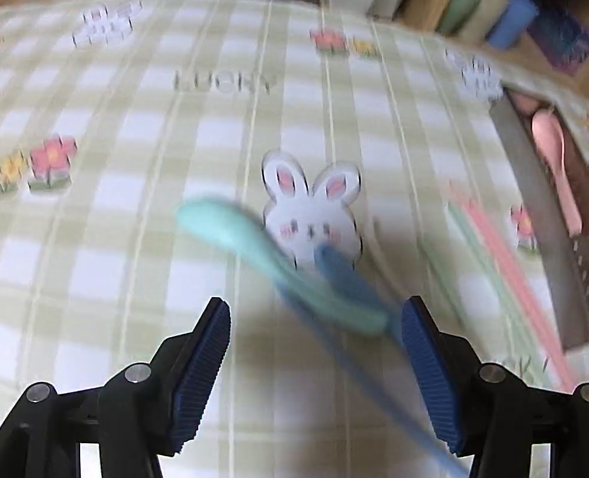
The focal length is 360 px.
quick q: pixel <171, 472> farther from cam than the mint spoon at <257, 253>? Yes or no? No
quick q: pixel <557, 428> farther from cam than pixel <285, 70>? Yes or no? No
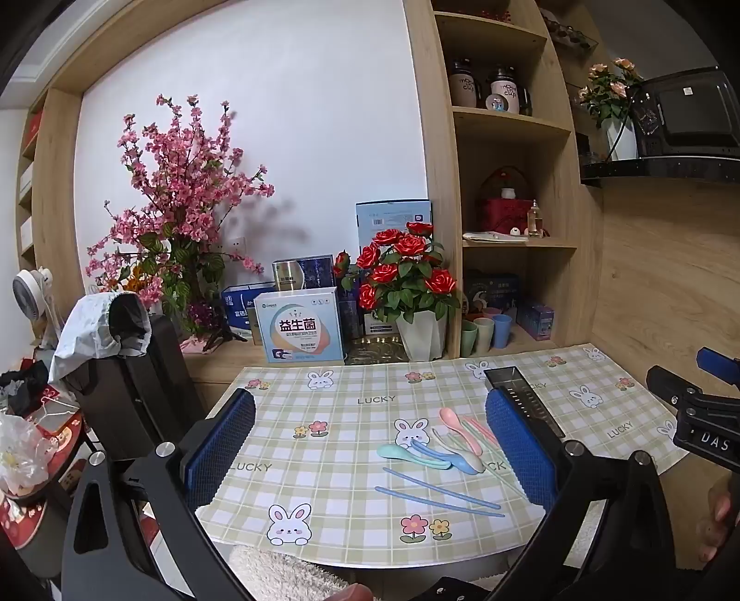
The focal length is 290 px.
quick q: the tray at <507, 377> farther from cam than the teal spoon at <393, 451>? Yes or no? Yes
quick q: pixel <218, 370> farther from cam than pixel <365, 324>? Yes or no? No
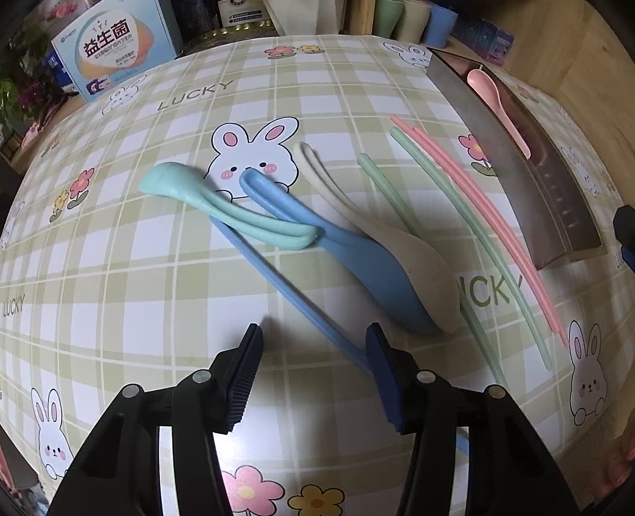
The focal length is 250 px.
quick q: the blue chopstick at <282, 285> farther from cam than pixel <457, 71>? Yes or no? No
